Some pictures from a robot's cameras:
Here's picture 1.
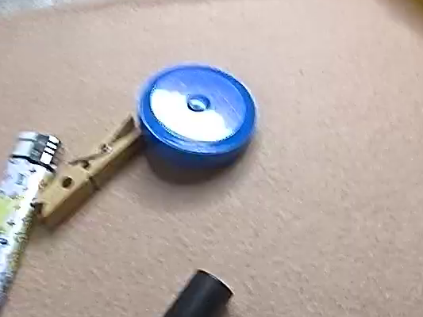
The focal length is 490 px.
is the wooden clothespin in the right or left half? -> Left.
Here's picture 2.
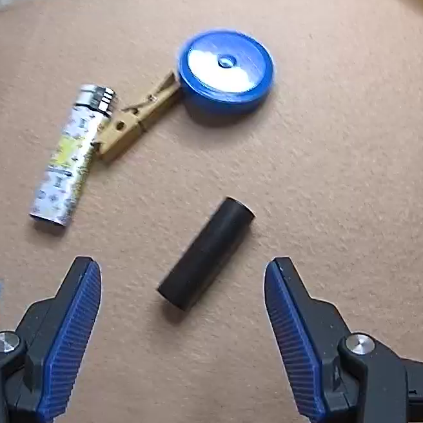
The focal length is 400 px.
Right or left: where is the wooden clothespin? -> Left.
